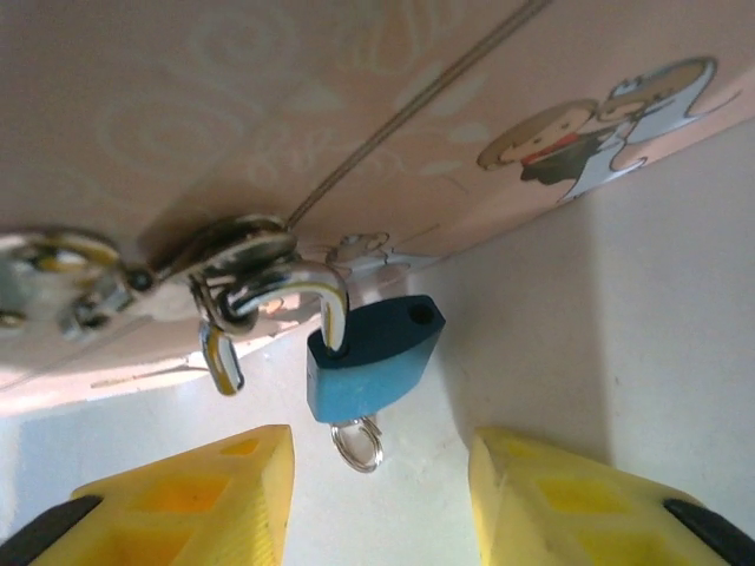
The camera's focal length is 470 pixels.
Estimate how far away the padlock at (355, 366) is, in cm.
8.7
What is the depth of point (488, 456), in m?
0.079
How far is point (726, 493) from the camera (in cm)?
7.3
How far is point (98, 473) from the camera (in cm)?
20.3
